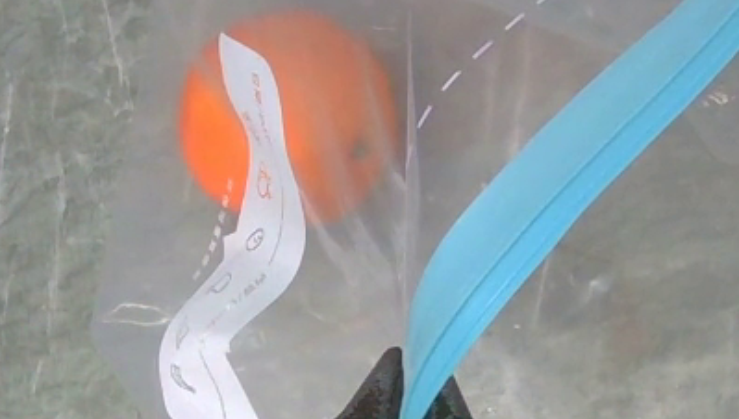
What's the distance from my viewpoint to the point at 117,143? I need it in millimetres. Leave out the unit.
373
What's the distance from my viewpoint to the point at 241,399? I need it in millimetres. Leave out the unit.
362
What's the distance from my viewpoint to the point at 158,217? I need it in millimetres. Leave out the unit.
370
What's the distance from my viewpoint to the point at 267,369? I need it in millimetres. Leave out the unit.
356
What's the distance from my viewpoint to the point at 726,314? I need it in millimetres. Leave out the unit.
286
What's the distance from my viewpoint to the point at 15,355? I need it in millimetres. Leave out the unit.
410
